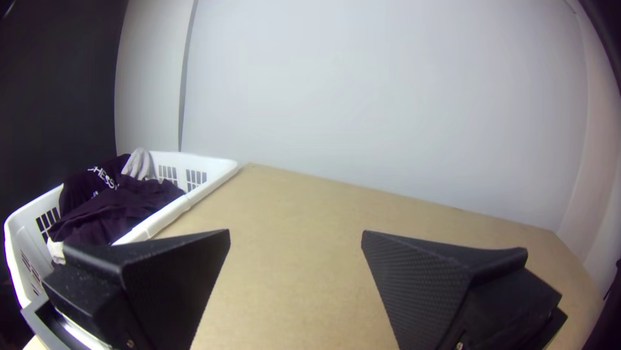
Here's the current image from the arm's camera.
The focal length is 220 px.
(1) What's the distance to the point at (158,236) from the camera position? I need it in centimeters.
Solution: The camera is 26.8 centimeters from the point at (158,236).
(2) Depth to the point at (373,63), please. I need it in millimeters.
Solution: It's 537 millimeters away.
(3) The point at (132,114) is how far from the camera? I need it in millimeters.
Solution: The camera is 845 millimeters from the point at (132,114).
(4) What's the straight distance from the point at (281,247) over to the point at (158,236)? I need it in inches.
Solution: They're about 7.0 inches apart.
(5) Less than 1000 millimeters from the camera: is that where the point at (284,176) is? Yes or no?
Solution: Yes
